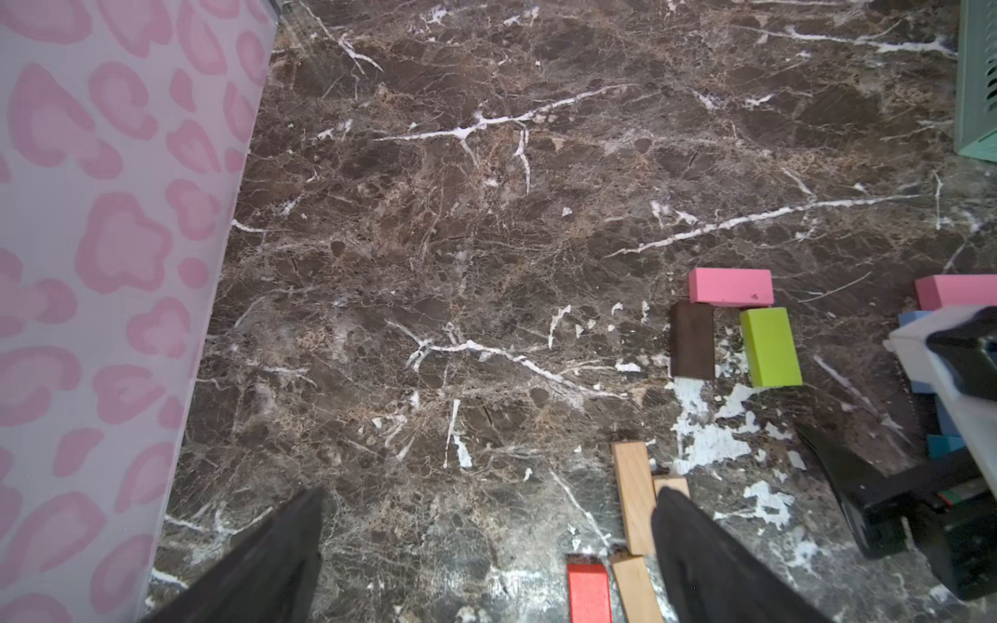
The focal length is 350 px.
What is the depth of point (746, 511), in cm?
27.2
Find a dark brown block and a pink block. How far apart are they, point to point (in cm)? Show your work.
Dark brown block: at (690, 314), depth: about 29.7 cm
Pink block: at (718, 286), depth: about 30.0 cm
Difference in the image plane: about 3.4 cm
Depth difference = 30.0 - 29.7 = 0.3 cm
Straight-line distance = sqrt(difference in the image plane^2 + depth difference^2) = sqrt(3.4^2 + 0.3^2) = 3.4 cm
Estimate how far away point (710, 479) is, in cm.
28.1
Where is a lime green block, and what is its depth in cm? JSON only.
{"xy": [773, 364], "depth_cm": 28.1}
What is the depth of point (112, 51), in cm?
31.9
